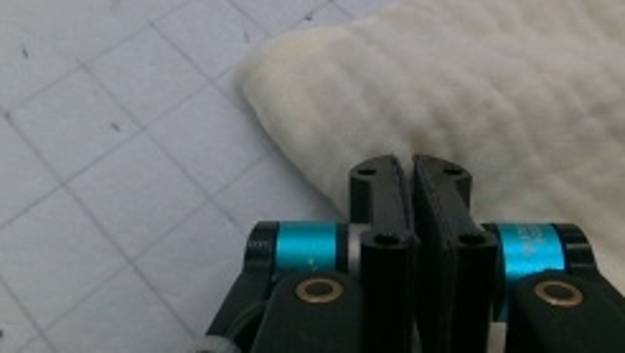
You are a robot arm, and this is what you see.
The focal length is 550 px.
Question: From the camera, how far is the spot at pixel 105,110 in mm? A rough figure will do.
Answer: About 128 mm.

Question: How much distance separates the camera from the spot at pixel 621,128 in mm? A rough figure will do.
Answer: About 108 mm.

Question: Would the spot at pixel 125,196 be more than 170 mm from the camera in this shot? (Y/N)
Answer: N.

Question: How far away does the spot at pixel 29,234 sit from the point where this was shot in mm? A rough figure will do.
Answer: About 113 mm.

